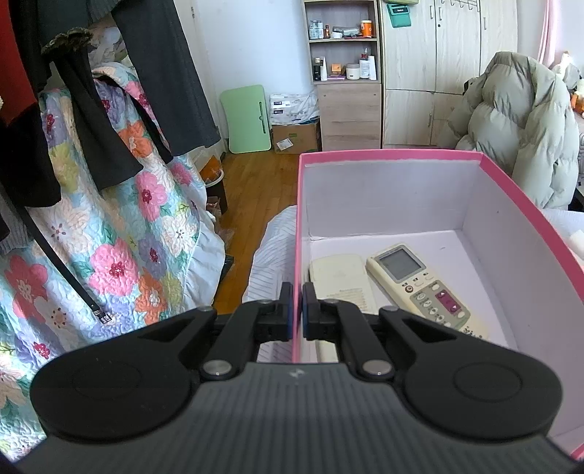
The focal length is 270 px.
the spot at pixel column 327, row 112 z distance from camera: 1.81 meters.
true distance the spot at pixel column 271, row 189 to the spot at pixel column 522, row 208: 1.68 meters.
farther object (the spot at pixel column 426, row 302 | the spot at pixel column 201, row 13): The spot at pixel column 201, row 13.
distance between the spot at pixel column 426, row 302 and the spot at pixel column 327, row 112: 1.82 meters.
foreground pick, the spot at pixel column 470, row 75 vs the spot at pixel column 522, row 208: The spot at pixel column 522, row 208.
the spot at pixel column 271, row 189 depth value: 1.81 meters.
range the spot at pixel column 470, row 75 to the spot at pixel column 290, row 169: 1.55 meters.
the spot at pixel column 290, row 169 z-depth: 1.99 meters.
